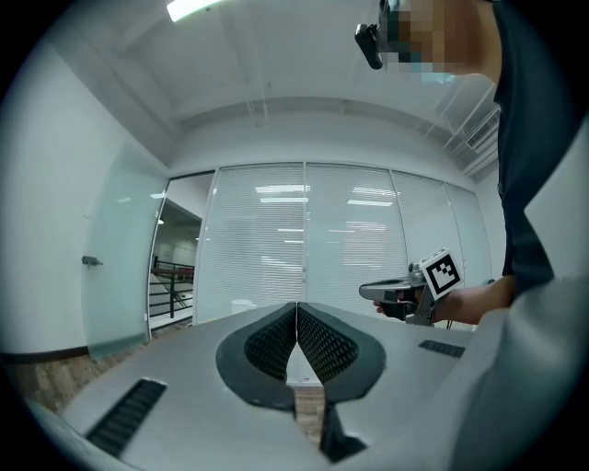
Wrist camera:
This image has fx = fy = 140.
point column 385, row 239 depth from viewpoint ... 130 cm.
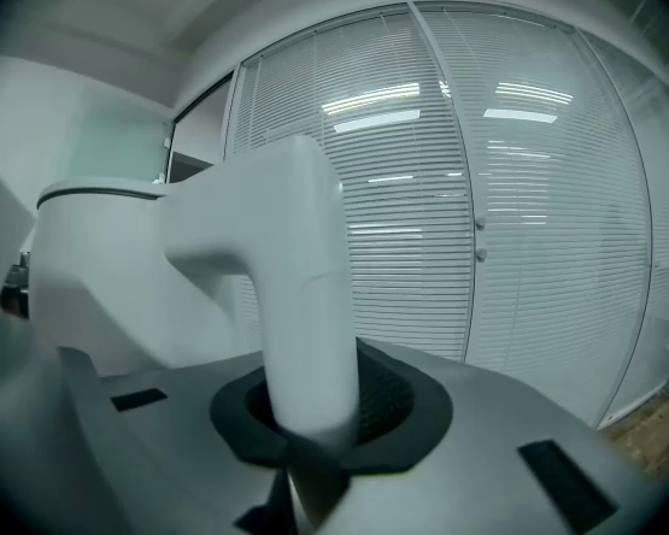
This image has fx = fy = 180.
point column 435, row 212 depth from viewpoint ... 53 cm.
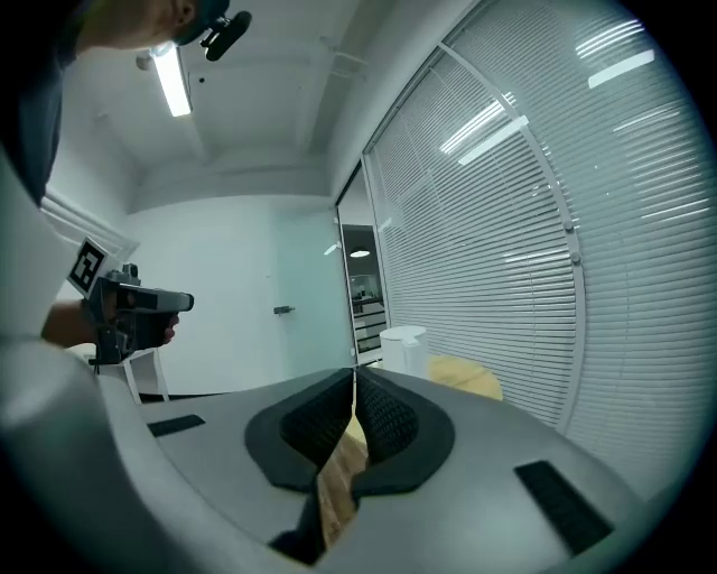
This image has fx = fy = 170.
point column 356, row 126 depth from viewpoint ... 139 cm.
